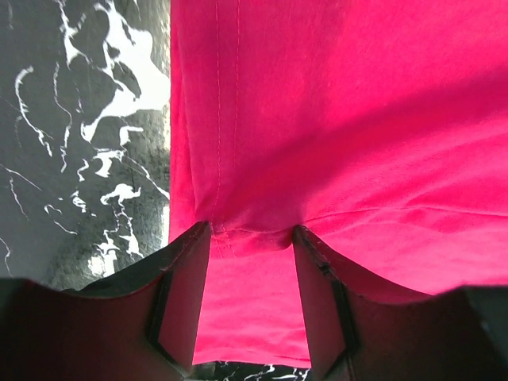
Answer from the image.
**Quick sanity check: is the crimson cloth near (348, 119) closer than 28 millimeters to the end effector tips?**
no

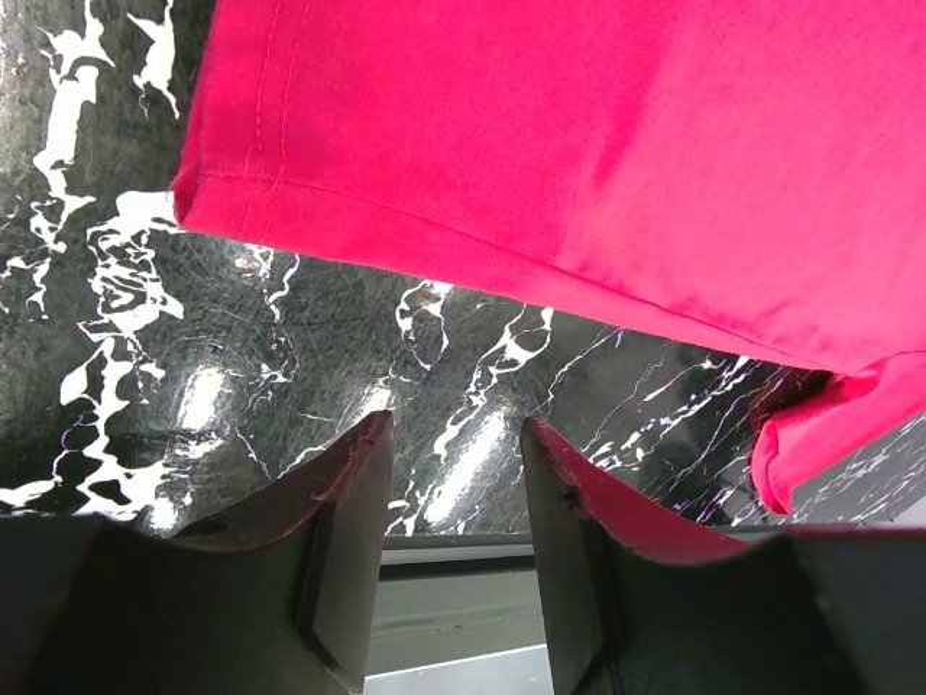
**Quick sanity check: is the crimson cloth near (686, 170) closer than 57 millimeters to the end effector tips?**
no

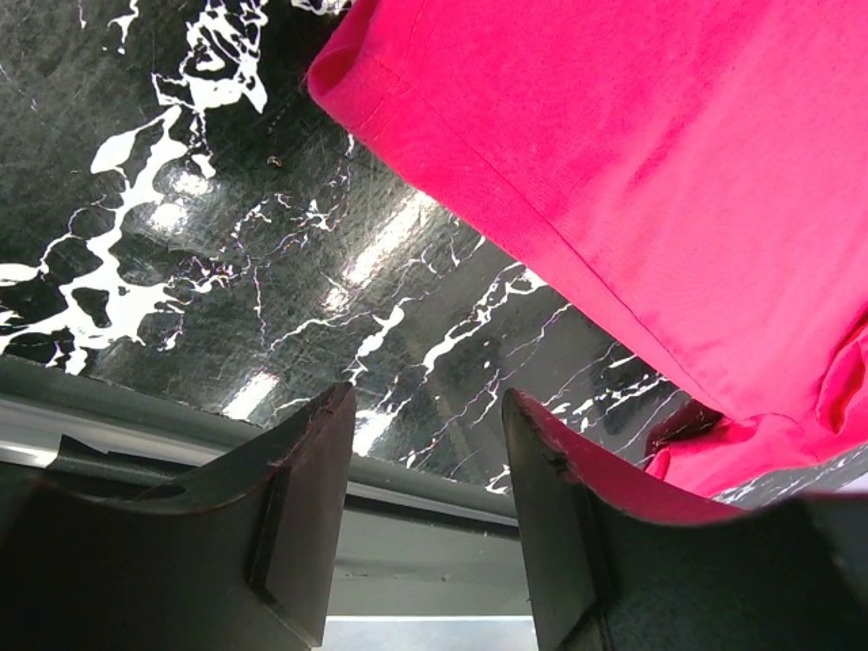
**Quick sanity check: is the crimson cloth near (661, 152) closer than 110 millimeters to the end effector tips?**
no

